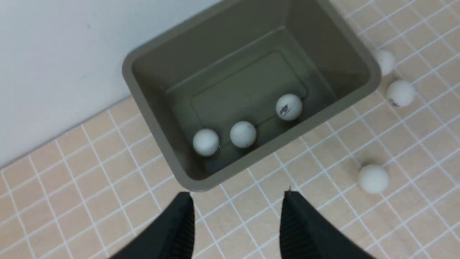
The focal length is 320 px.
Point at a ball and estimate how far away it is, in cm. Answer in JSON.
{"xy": [372, 176], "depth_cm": 44.2}
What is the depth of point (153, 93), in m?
0.496
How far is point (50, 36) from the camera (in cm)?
37.3
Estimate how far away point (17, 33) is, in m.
0.346
